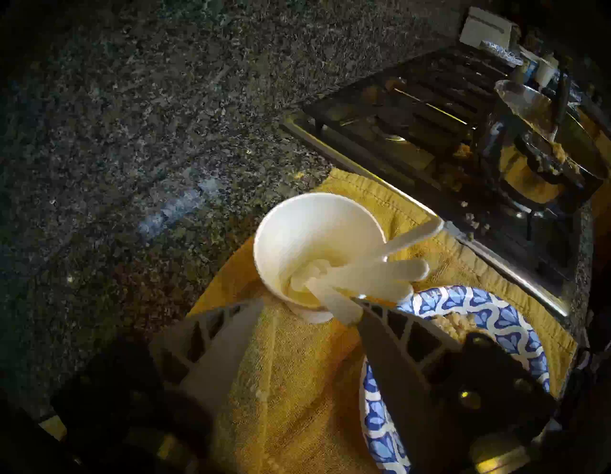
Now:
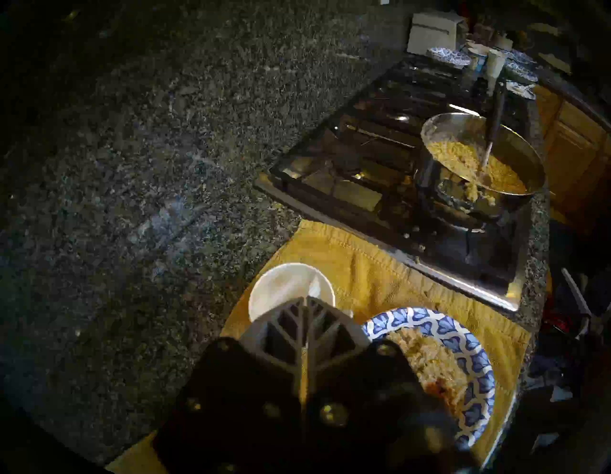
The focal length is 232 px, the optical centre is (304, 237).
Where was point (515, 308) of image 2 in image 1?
[565, 313]
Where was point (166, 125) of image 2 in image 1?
[196, 24]
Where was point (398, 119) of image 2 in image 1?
[452, 89]
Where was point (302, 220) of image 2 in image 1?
[334, 169]
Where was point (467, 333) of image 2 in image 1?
[530, 330]
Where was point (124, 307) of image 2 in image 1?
[102, 235]
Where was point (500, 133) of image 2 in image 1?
[564, 119]
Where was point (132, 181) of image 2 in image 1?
[141, 80]
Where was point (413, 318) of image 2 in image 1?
[471, 302]
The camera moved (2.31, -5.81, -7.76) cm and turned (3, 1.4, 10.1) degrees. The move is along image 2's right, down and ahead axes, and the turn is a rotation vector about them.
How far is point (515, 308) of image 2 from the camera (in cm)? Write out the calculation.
In image 1: (565, 313)
Lens distortion: too large to triangulate
Estimated depth ≈ 29.5 cm
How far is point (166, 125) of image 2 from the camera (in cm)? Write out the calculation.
In image 1: (196, 24)
Lens distortion: too large to triangulate
Estimated depth ≈ 32.7 cm
